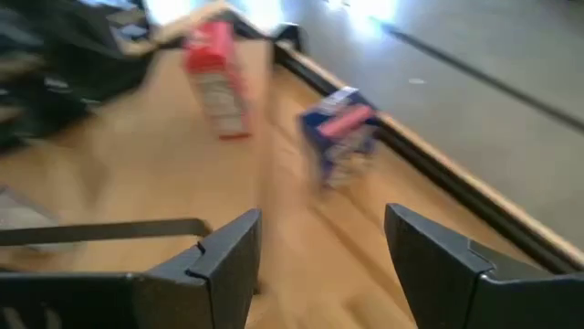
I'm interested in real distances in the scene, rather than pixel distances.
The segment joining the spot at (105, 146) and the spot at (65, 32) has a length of 248 millimeters.
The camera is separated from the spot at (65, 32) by 264 millimeters.
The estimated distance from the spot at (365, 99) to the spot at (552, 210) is 1357 millimeters.
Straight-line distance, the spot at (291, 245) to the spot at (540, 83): 1912 millimeters.
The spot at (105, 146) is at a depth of 473 millimeters.
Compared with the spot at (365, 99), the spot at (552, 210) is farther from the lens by 906 millimeters.
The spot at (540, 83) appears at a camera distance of 1605 millimeters.
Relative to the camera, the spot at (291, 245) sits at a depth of 347 millimeters.
